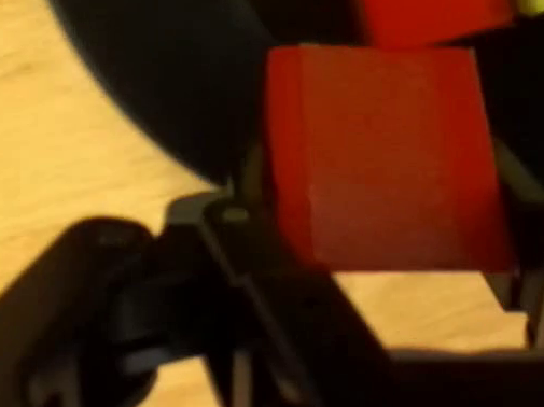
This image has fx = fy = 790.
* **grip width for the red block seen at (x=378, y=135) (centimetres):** 4.2
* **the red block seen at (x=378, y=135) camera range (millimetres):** 147
